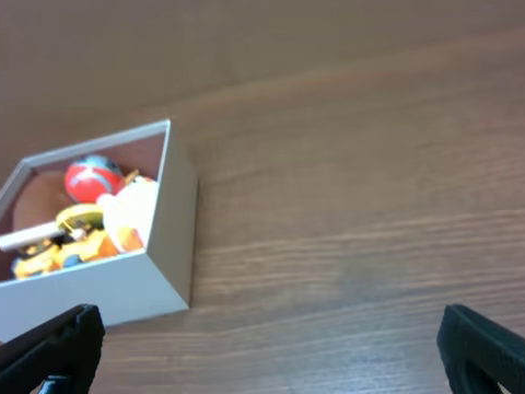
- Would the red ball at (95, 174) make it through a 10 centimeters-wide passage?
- yes
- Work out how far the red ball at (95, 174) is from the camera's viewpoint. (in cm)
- about 37.7 centimeters
